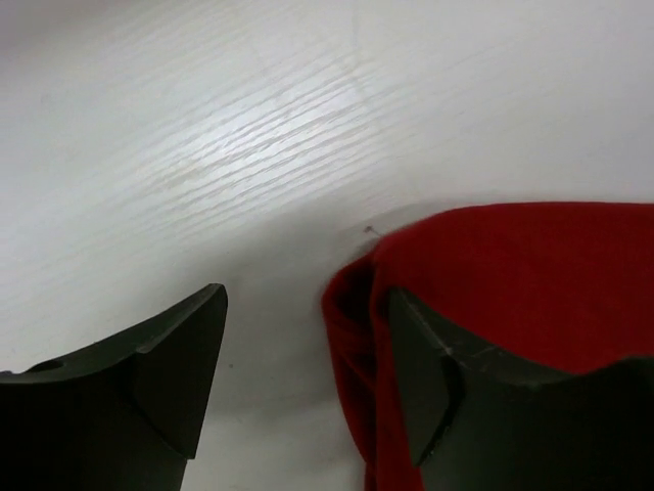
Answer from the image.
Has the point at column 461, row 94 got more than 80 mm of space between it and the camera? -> yep
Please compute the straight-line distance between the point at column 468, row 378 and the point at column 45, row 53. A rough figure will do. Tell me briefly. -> That's roughly 191 mm.
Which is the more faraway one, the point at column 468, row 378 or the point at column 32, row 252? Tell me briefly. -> The more distant is the point at column 32, row 252.
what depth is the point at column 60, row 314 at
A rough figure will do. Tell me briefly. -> Approximately 173 mm.
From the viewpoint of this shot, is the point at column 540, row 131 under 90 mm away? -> nope
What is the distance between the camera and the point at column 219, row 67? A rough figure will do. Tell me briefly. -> Roughly 165 mm.
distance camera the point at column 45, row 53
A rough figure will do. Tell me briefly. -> Close to 159 mm.
